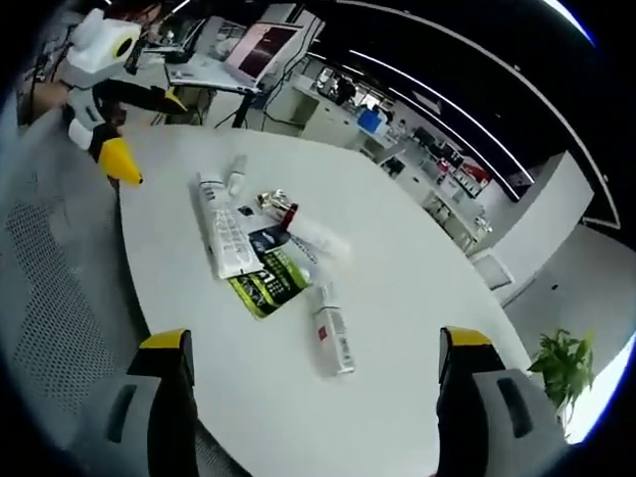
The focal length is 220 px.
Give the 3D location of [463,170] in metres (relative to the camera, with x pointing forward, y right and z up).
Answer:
(3.908, 3.331, 1.548)

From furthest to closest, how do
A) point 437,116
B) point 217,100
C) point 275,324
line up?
1. point 437,116
2. point 217,100
3. point 275,324

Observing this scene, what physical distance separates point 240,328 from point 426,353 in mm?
318

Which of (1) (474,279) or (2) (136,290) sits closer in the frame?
(2) (136,290)

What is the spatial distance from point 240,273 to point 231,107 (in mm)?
2038

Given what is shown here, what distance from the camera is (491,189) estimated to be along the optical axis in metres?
3.594

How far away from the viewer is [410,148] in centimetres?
391.1

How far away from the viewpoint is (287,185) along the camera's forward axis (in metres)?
0.461

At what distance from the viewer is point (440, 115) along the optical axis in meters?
3.825

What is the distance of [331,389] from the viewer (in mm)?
201

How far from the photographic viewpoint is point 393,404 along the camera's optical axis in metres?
0.214

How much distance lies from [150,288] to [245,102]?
0.727 meters

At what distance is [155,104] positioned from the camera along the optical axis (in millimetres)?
177

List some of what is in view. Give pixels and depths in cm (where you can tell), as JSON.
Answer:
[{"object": "grey mesh chair", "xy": [52, 297]}, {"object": "long tube", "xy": [226, 231], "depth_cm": 26.0}, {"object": "red-label tube", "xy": [331, 340], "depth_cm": 22.3}]

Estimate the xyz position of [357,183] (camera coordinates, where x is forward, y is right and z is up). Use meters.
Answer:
(0.717, 0.137, 0.190)

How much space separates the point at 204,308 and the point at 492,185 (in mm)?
5414

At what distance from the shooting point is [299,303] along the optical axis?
26.7 centimetres

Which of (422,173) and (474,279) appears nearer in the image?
(474,279)
